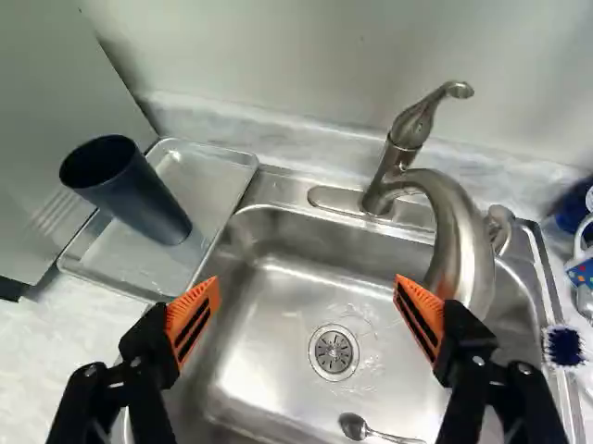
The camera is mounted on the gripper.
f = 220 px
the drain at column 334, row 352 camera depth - 0.498 metres
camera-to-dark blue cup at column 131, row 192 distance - 0.265 metres
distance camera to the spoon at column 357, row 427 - 0.427 metres
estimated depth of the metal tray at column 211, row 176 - 0.463 metres
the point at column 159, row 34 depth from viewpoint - 0.361 metres
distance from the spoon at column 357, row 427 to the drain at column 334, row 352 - 0.135 metres
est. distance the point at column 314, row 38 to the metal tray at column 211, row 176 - 0.303 metres
